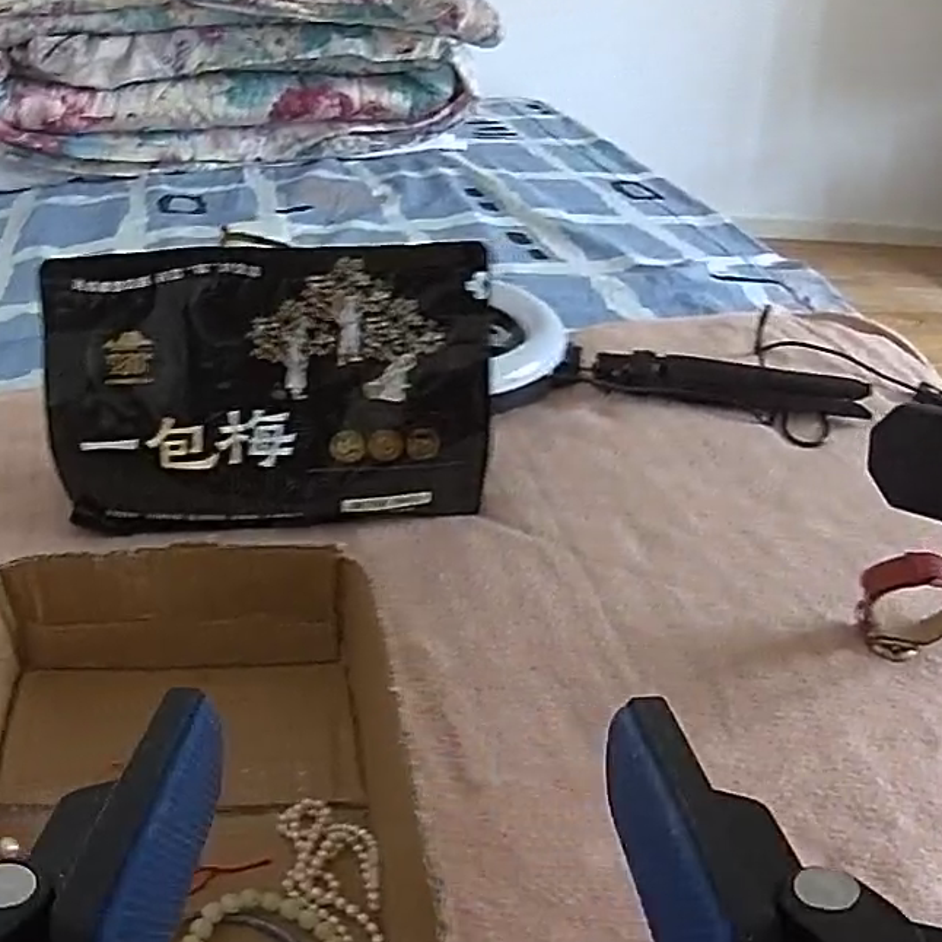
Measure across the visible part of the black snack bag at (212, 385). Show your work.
Physical span ~ 23.2 cm
Edge pixels: (45, 393), (488, 374)
Span in pixels = sqrt((488 - 45)**2 + (393 - 374)**2) = 443 px
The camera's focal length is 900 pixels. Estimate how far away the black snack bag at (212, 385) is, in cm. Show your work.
Depth = focal length * physical span / span in pixels = 900 * 23.2 / 443 = 47.1 cm
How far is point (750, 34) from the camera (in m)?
1.663
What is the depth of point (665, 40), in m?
1.645
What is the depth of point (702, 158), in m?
1.815
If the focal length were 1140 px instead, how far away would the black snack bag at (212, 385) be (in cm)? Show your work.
Depth = focal length * physical span / span in pixels = 1140 * 23.2 / 443 = 59.7 cm
